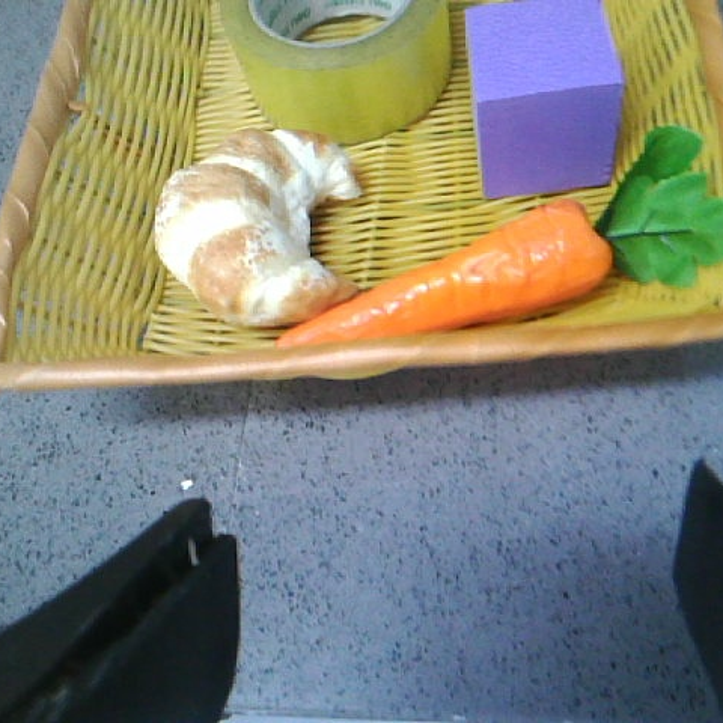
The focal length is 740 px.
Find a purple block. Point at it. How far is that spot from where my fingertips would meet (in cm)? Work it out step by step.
Where the fingertips would meet: pixel (455, 547), depth: about 11.7 cm
Purple block: pixel (543, 59), depth: about 31.0 cm
Forward = object depth - fingertip depth = 31.0 - 11.7 = 19.3 cm
Right of the fingertips: about 4.1 cm
Down from the fingertips: about -15.0 cm
Distance = sqrt(forward^2 + right^2 + down^2) = sqrt(19.3^2 + 4.1^2 + (-15.0)^2) = 24.8 cm
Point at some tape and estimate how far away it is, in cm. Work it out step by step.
Location: (359, 89)
Opposite edges: (244, 71), (449, 71)
Size in pixels = 449 - 244 = 205 px
Physical size: about 10.1 cm
Distance = focal length * physical size / size in pixels = 740 * 10.1 / 205 = 36.5 cm
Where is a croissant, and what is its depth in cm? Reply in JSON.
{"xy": [232, 222], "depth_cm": 29.7}
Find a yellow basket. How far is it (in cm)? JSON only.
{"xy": [142, 91], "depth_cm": 37.5}
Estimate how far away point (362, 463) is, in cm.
31.5
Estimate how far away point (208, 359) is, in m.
0.253
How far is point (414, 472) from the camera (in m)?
0.312
